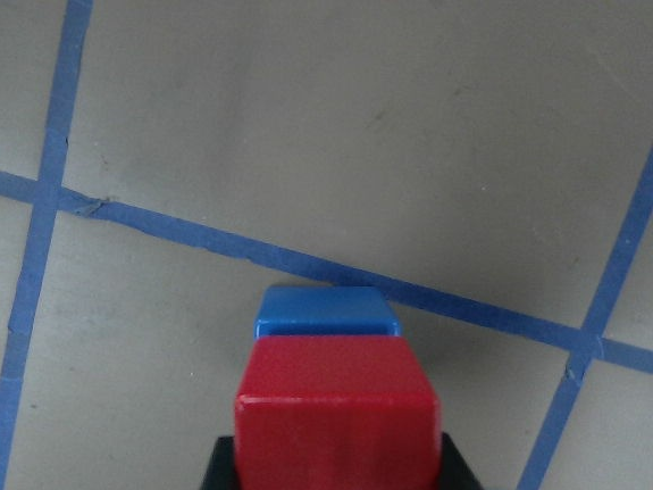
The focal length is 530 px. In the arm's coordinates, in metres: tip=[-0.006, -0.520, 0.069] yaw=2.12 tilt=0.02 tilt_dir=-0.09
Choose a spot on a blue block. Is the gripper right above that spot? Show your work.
Blue block: at (325, 313)
Spot straight below the gripper: (330, 463)
Offset right in the image ~ 0.001 m
Offset up in the image ~ 0.039 m
Image right, in the arm's axes = (cos(yaw), sin(yaw)) = (cos(2.12), sin(2.12)) = (-0.522, 0.853)
Image up, in the arm's axes = (-sin(yaw), cos(yaw)) = (-0.853, -0.522)
Move = offset right * image right + offset up * image up = 0.001 * (-0.522, 0.853) + 0.039 * (-0.853, -0.522) = (-0.034, -0.020) m
Goal = tip + move = (-0.006, -0.520) + (-0.034, -0.020) = (-0.040, -0.540) m
Length of the move = sqrt((-0.034)**2 + (-0.020)**2) = 0.039 m
Lined up (within 0.02 m)? 0.039 >= 0.02, so no
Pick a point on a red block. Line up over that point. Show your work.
Red block: at (335, 445)
Spot straight below the gripper: (330, 463)
Offset right in the image ~ -0.001 m
Offset up in the image ~ 0.018 m
Image right, in the arm's axes = (cos(yaw), sin(yaw)) = (cos(2.12), sin(2.12)) = (-0.522, 0.853)
Image up, in the arm's axes = (-sin(yaw), cos(yaw)) = (-0.853, -0.522)
Move = offset right * image right + offset up * image up = -0.001 * (-0.522, 0.853) + 0.018 * (-0.853, -0.522) = (-0.015, -0.010) m
Goal = tip + move = (-0.006, -0.520) + (-0.015, -0.010) = (-0.021, -0.530) m
Length of the move = sqrt((-0.015)**2 + (-0.010)**2) = 0.018 m
Lined up before the move (within 0.02 m)? 0.018 < 0.02, so yes
